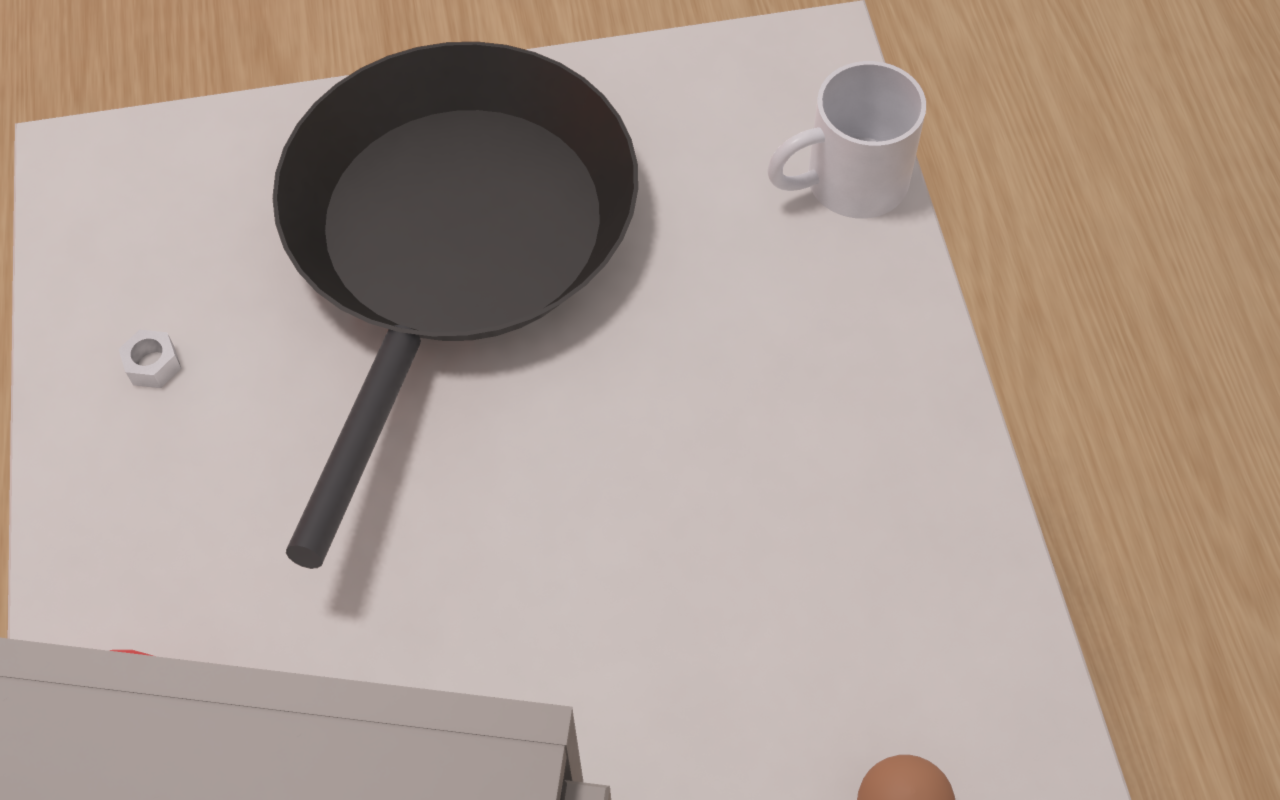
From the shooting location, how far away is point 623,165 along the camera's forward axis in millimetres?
1065

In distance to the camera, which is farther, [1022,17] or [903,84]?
[1022,17]

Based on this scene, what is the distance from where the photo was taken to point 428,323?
1044mm

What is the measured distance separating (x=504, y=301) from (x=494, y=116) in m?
0.156

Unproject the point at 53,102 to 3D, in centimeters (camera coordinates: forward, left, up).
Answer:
(232.0, 85.1, 43.1)

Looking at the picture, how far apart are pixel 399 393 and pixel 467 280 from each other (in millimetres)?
92

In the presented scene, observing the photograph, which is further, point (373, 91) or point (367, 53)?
point (367, 53)

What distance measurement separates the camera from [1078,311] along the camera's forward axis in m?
2.124

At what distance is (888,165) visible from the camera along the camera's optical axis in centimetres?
103.8

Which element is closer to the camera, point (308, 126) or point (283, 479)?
point (283, 479)

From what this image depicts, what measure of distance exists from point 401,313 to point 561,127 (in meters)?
0.180

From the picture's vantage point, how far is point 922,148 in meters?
2.260

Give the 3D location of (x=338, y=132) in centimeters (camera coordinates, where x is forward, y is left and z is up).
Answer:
(109.8, 20.7, 18.4)

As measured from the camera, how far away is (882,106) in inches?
42.59

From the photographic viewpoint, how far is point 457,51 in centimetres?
110.9

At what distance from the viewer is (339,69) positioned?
234.4 cm

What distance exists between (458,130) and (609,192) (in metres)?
0.125

